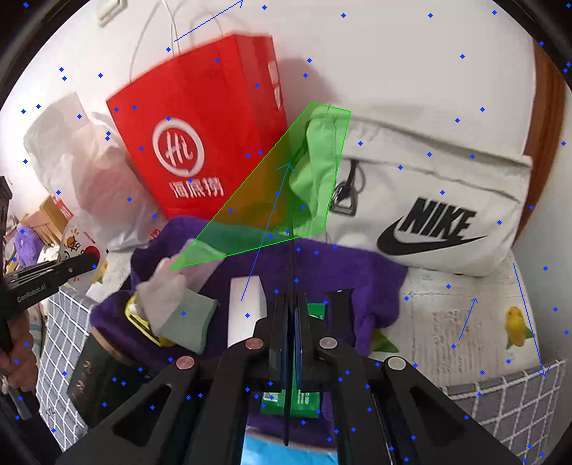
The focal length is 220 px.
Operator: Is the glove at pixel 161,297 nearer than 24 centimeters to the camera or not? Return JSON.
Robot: {"estimate": true}
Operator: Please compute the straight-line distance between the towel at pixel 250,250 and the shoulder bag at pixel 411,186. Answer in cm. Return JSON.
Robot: {"estimate_cm": 21.5}
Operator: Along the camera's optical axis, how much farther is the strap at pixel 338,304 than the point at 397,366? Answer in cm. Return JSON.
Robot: {"estimate_cm": 17.5}
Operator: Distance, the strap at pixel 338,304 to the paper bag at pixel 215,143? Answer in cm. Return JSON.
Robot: {"estimate_cm": 23.2}
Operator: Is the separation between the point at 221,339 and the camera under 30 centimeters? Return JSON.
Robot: {"estimate": true}
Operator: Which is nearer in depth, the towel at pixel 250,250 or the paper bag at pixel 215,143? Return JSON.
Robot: {"estimate": "paper bag"}
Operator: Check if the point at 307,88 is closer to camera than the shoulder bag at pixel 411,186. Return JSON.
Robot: {"estimate": false}
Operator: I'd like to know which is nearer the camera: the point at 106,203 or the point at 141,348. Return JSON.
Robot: {"estimate": "point at 141,348"}
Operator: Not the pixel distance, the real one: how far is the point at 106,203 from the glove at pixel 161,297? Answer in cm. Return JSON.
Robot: {"estimate_cm": 24.3}
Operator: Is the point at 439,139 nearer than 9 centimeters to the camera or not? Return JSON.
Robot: {"estimate": false}
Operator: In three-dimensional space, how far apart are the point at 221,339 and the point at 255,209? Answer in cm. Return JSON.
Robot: {"estimate_cm": 17.3}
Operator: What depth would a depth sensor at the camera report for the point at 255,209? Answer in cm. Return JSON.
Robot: {"estimate_cm": 29.5}
